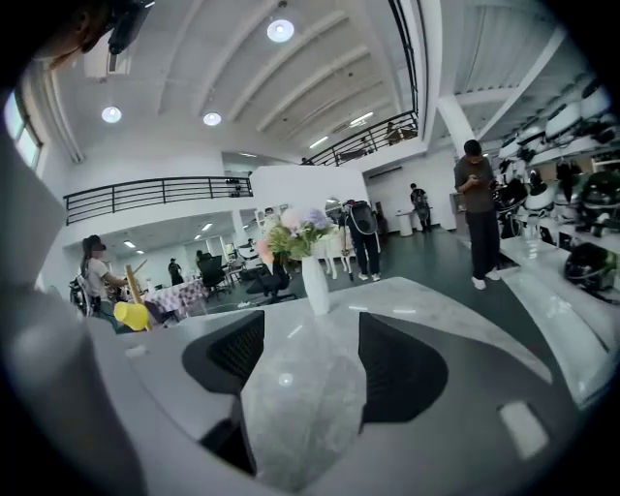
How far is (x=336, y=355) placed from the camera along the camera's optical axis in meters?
0.294

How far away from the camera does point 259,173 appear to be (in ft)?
15.605

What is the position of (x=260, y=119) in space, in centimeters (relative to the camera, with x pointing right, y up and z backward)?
(-221.1, 532.8, -512.6)

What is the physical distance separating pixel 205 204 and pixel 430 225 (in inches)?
288.39

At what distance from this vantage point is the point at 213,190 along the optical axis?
437.6cm

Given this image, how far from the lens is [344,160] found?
16.107 feet

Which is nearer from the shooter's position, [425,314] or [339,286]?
[425,314]

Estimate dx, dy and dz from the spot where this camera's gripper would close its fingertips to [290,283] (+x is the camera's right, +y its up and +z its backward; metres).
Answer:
(-0.440, -0.853, -2.984)

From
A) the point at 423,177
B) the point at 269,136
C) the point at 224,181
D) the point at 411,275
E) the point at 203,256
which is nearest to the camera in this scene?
the point at 411,275

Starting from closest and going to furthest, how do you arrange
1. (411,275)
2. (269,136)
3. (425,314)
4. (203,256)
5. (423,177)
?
1. (425,314)
2. (411,275)
3. (203,256)
4. (423,177)
5. (269,136)

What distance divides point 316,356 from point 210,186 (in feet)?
18.262

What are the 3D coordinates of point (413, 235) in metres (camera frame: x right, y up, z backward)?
(3.294, 0.182, -4.163)

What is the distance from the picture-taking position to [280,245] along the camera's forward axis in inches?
17.16

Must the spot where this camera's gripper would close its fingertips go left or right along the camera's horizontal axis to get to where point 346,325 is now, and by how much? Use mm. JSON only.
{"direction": "right", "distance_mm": 112}

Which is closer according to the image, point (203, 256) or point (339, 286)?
point (339, 286)

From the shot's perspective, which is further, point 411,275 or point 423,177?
point 423,177

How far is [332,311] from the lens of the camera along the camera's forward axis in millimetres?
486

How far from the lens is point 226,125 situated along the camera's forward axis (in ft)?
15.064

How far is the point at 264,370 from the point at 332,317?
0.260 m

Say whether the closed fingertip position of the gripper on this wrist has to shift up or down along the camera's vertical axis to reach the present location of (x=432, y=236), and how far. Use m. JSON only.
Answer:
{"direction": "up", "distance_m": 0.185}

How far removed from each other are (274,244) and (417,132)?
5.568m

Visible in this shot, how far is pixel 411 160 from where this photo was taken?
400.3 centimetres

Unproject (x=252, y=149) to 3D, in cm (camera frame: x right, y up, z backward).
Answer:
(-257.7, 406.0, -561.2)

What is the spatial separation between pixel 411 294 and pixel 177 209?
510.0cm

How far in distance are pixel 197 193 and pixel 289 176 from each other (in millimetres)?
2971

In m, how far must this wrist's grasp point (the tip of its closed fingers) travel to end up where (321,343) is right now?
0.326

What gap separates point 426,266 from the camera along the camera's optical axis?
2.007 m
